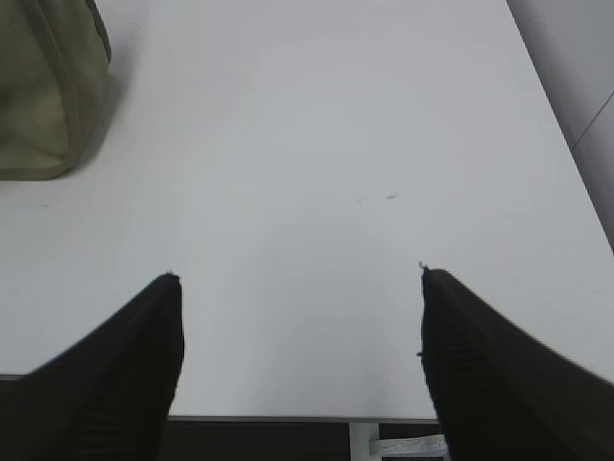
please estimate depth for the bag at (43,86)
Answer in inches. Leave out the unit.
15.0
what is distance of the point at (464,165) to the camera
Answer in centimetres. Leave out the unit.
45.1
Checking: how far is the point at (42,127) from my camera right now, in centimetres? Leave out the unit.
40.4
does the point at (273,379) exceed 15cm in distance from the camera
yes
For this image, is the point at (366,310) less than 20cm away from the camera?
no
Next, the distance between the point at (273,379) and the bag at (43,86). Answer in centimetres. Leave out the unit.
29.3
